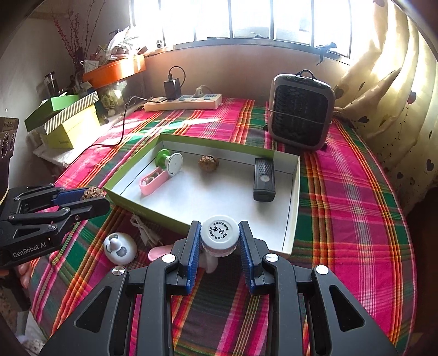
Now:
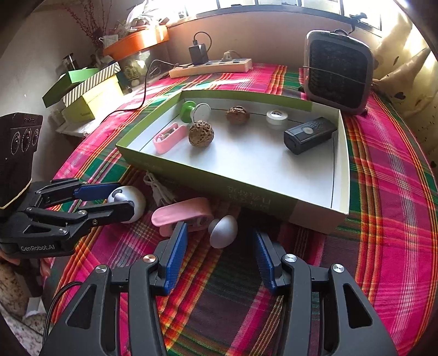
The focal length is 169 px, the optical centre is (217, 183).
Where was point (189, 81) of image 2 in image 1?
[163, 117]
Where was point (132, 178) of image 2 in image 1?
[118, 219]
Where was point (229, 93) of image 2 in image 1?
[200, 140]
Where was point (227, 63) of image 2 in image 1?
[199, 100]
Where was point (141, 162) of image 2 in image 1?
[126, 205]
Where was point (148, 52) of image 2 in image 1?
[125, 82]
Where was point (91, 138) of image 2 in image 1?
[72, 171]
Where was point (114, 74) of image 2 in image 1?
[92, 104]
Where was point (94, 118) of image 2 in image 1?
[72, 148]
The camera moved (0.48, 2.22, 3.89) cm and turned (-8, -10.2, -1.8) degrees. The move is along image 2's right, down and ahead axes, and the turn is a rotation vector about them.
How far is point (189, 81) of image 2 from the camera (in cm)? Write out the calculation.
In image 1: (163, 117)
Lens distortion: too large to triangulate
Estimated depth ~ 38.7 cm
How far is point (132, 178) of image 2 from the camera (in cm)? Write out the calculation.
In image 1: (118, 219)
Lens distortion: too large to triangulate
Estimated depth ~ 19.0 cm
